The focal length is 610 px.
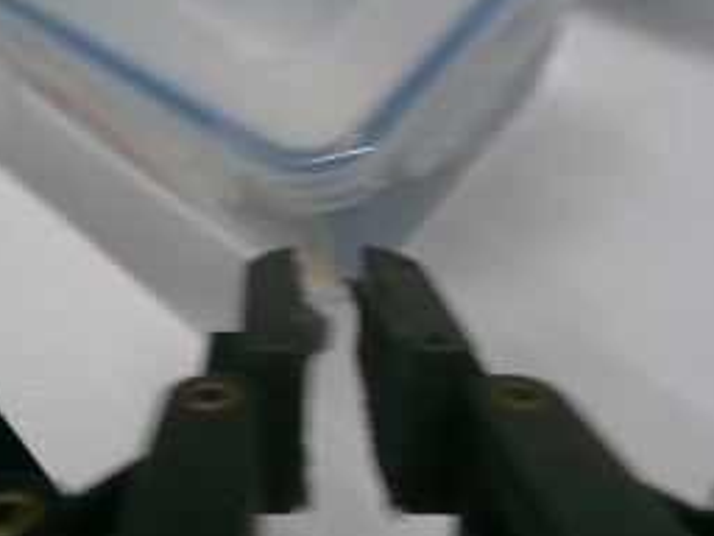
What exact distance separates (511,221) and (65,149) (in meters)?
0.157

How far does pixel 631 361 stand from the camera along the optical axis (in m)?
0.165

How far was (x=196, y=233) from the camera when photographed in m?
0.191

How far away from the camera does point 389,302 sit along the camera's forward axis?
89 millimetres

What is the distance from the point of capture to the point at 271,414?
0.078 meters

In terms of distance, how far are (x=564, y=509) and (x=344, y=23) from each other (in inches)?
4.21

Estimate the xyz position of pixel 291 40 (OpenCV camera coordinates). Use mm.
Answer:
(-14, -49, 130)

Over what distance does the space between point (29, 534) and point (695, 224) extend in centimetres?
18.3

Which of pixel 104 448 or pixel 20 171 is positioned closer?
pixel 104 448

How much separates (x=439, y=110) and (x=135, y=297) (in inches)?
4.31

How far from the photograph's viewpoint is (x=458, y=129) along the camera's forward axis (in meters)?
0.139

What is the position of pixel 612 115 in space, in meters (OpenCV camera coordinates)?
(0.079, -0.048, 0.201)

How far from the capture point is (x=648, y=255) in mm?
178

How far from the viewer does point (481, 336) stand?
170 millimetres

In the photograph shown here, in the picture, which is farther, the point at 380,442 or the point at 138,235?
the point at 138,235

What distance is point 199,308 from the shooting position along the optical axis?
7.02 inches

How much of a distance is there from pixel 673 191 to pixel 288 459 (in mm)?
154

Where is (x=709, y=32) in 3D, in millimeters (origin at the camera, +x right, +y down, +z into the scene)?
(114, -77, 214)

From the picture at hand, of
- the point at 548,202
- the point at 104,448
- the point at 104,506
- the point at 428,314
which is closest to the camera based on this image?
the point at 104,506

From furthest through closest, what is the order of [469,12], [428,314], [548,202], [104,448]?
[548,202], [104,448], [469,12], [428,314]

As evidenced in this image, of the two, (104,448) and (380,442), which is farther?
(104,448)

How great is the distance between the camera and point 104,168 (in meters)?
0.206

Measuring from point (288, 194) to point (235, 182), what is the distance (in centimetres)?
1.4
